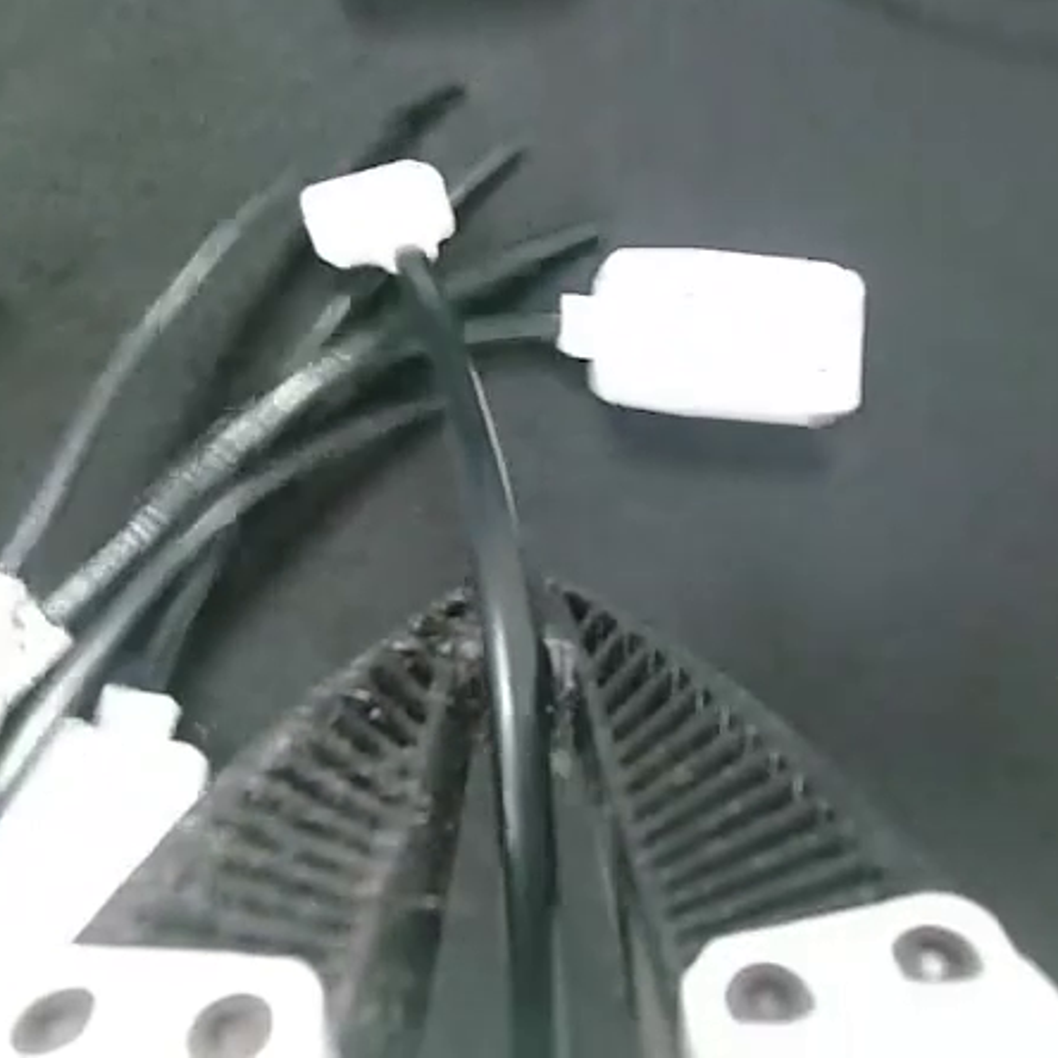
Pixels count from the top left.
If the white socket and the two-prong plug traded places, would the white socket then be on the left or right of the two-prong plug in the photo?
Left

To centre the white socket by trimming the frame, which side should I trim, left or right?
Left

